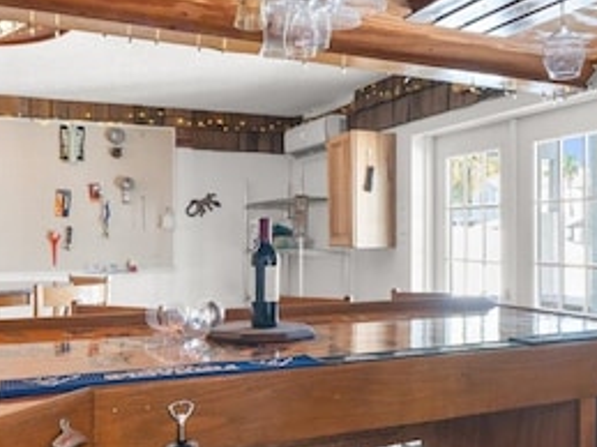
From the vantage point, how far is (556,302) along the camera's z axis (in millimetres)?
3311

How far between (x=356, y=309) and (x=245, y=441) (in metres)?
1.08

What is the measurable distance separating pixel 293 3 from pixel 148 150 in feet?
13.0

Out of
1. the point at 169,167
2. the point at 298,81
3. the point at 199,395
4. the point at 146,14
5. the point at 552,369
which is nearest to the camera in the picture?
the point at 199,395

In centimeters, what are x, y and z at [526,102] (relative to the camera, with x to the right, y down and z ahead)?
(118, -61, 339)

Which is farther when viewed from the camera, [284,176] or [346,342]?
[284,176]

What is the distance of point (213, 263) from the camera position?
5859 millimetres

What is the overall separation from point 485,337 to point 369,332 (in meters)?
0.30

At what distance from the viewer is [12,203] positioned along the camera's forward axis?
519 cm

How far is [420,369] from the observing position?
1233 millimetres

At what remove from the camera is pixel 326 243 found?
209 inches

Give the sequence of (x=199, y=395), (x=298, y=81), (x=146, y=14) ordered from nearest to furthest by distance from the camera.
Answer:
1. (x=199, y=395)
2. (x=146, y=14)
3. (x=298, y=81)

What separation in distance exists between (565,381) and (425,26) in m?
1.54

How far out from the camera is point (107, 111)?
550cm

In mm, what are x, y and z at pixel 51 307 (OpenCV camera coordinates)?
(-1470, 515, 4041)

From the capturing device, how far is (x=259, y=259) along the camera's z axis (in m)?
1.60

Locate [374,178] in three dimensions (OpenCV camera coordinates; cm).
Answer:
(52, -29, 443)

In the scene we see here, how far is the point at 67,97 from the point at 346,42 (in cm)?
334

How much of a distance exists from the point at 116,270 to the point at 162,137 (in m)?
1.17

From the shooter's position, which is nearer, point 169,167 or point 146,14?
point 146,14

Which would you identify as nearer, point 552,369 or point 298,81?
point 552,369

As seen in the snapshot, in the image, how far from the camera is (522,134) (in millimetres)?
3551

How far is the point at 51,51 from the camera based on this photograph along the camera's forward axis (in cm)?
398
